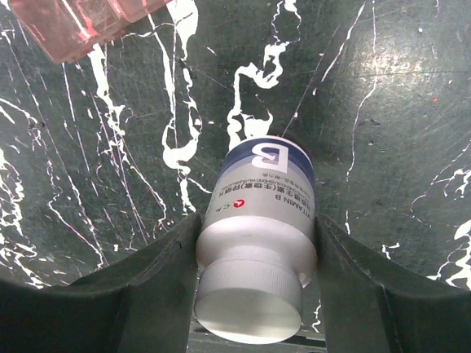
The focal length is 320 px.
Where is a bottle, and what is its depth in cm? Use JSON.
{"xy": [256, 253], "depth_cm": 11.0}
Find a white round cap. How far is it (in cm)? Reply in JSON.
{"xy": [248, 300], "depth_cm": 10.6}
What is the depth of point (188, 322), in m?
0.117
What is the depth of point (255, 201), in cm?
12.2
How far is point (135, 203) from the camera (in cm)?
21.0
